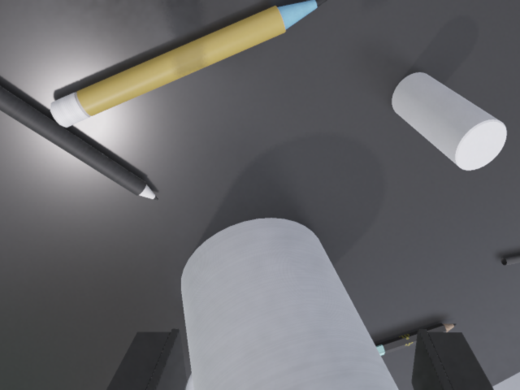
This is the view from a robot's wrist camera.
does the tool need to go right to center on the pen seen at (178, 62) no
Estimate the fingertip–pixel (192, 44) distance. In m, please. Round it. 0.12
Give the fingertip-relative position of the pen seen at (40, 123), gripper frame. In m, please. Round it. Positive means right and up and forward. -0.10, +0.04, +0.07
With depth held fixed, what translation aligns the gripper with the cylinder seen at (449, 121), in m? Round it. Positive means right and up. +0.06, +0.04
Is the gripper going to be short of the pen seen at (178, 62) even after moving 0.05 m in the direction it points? yes
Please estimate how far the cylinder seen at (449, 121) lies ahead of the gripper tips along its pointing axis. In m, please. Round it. 0.09
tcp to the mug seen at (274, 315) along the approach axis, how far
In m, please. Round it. 0.06
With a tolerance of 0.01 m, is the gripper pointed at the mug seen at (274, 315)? no
